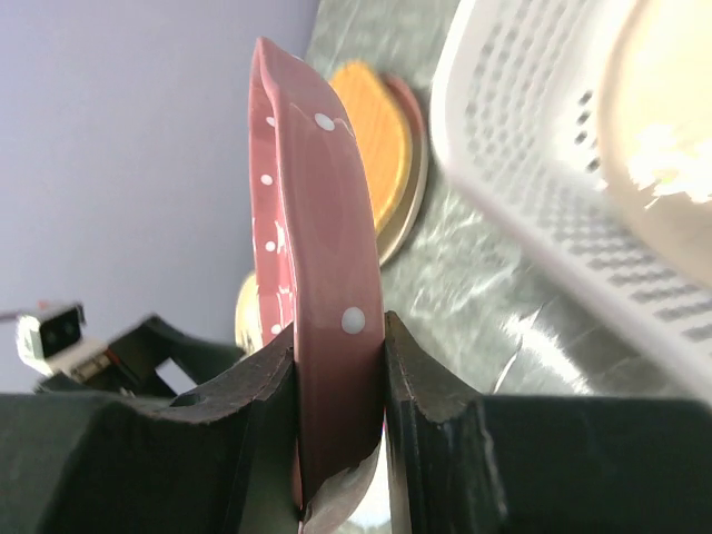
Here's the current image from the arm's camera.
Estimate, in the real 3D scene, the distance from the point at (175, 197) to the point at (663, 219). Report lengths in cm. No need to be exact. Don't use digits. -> Sixty-four centimetres.
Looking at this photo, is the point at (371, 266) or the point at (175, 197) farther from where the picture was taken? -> The point at (175, 197).
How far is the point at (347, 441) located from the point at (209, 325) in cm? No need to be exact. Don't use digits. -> Seventy-five centimetres.
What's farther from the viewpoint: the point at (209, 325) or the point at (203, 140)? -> The point at (209, 325).
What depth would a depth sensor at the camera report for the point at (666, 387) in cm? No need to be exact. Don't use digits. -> Twenty-three centimetres.
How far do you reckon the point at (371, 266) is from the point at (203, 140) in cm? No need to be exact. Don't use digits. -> Sixty-three centimetres.
